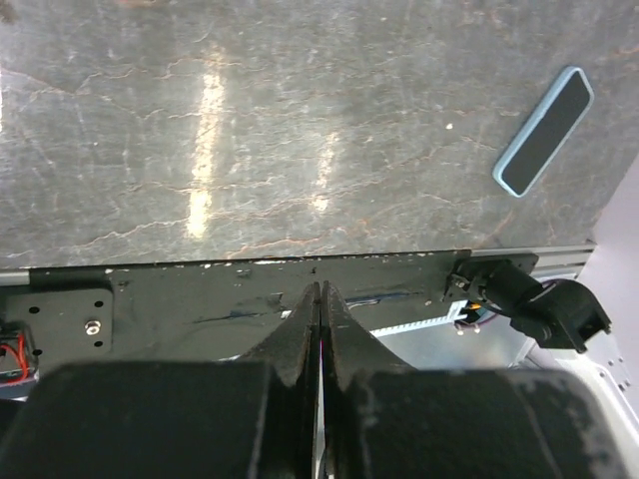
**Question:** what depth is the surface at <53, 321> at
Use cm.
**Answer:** Estimated at 28.6 cm.

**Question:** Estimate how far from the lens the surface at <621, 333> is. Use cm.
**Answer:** The camera is 72.0 cm from the surface at <621, 333>.

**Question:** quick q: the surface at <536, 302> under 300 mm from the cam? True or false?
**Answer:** False.

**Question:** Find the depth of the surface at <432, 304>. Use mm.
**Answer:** About 550 mm.

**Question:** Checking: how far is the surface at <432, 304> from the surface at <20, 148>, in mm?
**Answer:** Roughly 484 mm.

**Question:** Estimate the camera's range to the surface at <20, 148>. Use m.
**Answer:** Roughly 0.232 m from the viewpoint.

